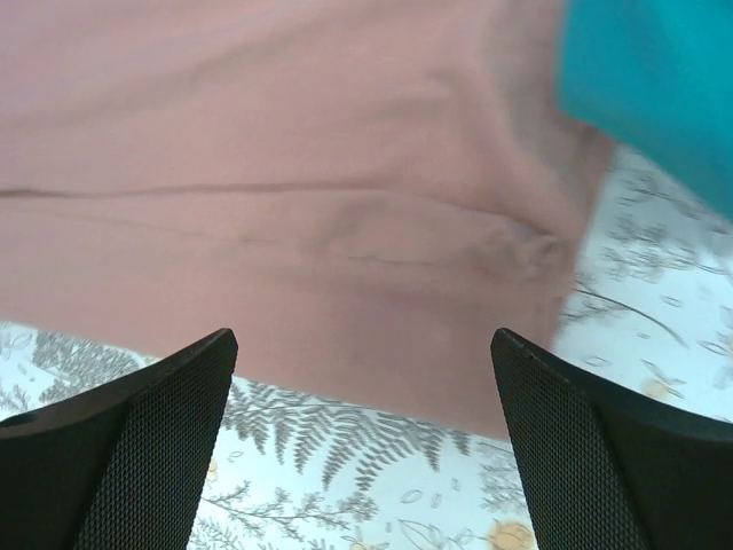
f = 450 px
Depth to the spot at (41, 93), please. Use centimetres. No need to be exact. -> Close to 28 cm.
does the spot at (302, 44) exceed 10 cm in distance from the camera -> yes
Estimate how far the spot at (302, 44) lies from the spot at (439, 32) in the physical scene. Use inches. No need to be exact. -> Straight line: 3 in.
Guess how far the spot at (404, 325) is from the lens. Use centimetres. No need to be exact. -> It's 24 cm away.
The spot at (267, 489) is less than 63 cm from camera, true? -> yes
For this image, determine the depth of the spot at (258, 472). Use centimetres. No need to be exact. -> I'd estimate 27 cm.
